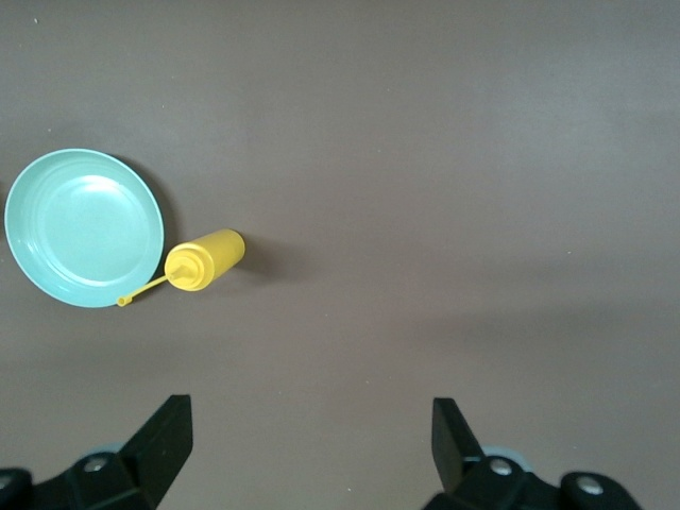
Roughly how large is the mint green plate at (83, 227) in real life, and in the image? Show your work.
Real size ~ 19.2 cm
Edge pixels: (39, 158), (126, 293)
Apparent size = sqrt((126 - 39)**2 + (293 - 158)**2) = 161 px
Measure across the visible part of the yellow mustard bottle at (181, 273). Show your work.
Real size ~ 4.1 cm
Edge pixels: (170, 251), (189, 290)
Apparent size = sqrt((189 - 170)**2 + (290 - 251)**2) = 43 px
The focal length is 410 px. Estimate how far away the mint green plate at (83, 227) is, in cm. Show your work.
Distance from the camera = focal length * real size / apparent size = 410 * 19.2 / 161 = 48.9 cm
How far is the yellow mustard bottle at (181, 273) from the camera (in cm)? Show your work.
Distance from the camera = focal length * real size / apparent size = 410 * 4.1 / 43 = 39.1 cm
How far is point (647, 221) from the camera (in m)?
0.52
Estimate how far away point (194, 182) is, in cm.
51.9
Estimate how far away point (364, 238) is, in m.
0.53
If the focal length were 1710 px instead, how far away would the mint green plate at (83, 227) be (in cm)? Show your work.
Distance from the camera = focal length * real size / apparent size = 1710 * 19.2 / 161 = 203.9 cm
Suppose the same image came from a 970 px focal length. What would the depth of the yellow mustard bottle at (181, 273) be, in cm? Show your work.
Distance from the camera = focal length * real size / apparent size = 970 * 4.1 / 43 = 92.5 cm
